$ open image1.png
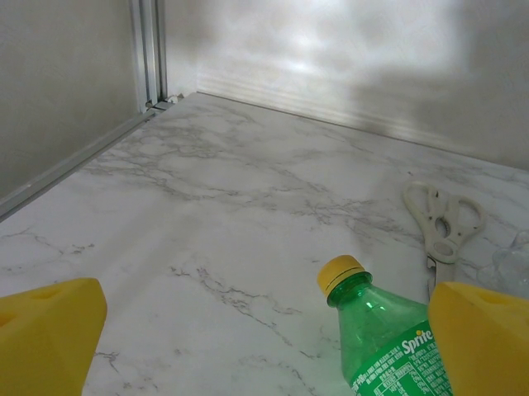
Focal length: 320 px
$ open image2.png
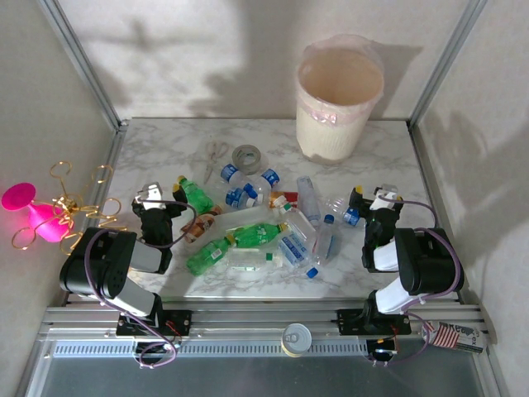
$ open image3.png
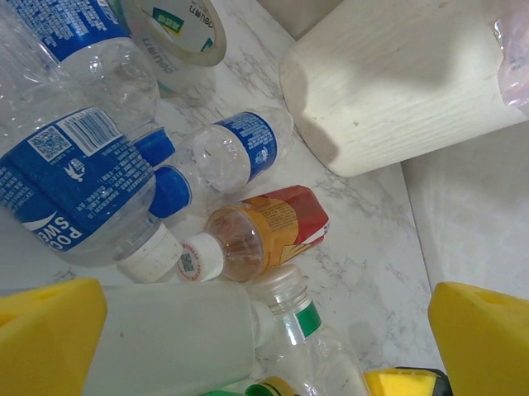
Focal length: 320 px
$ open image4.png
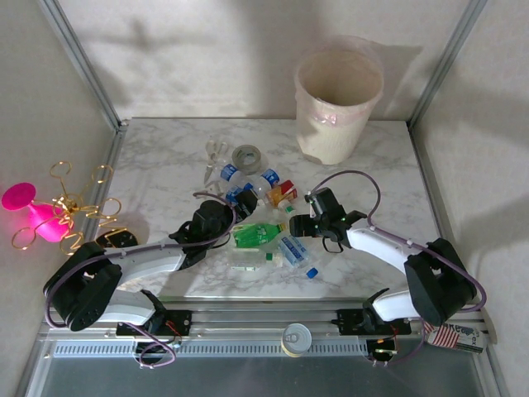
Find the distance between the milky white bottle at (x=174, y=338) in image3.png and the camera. ~15.0 cm.
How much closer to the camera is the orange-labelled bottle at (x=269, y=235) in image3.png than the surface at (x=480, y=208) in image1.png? 11.7 cm.
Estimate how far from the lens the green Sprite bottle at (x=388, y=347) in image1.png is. ~14.9 cm.
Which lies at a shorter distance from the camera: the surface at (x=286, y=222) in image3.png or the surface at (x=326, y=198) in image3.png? The surface at (x=286, y=222) in image3.png.
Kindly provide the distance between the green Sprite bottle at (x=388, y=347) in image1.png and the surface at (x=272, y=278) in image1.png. ~10.5 cm.
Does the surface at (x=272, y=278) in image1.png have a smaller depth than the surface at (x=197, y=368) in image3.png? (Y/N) N.
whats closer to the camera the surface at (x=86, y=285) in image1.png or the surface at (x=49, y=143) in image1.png The surface at (x=86, y=285) in image1.png.
